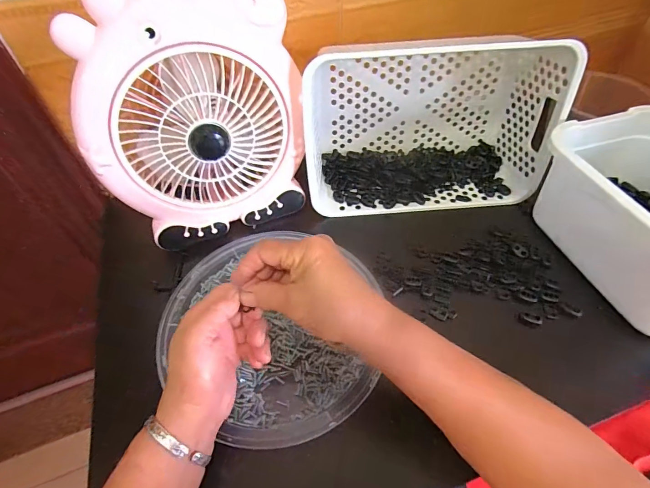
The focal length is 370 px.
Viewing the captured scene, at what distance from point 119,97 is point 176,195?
124 millimetres

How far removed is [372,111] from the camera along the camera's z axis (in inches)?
20.54

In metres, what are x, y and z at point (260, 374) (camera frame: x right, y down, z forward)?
(-0.064, 0.130, 0.363)

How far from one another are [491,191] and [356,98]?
9.12 inches

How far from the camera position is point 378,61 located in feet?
1.578

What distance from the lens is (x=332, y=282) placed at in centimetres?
27.5

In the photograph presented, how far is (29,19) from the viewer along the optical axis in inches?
13.95

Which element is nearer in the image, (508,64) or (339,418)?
(339,418)

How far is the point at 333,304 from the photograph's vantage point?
27.6 centimetres

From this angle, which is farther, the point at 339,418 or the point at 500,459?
the point at 339,418

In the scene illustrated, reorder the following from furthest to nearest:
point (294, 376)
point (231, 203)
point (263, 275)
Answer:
point (231, 203) → point (294, 376) → point (263, 275)

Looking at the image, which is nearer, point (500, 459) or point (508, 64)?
point (500, 459)

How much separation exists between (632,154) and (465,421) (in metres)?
0.435

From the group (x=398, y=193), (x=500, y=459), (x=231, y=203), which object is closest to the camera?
(x=500, y=459)

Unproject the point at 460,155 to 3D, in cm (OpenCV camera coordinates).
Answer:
(21.0, -13.7, 56.3)

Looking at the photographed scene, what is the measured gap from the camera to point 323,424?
325 mm

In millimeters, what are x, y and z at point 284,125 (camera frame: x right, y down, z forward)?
(-48, -140, 430)

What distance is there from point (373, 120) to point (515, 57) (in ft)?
0.656

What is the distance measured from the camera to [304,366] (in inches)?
14.44

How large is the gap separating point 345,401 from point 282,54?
1.161ft

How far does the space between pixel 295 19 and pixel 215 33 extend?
145mm

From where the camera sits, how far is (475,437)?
0.254 meters

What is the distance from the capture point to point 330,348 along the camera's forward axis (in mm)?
376
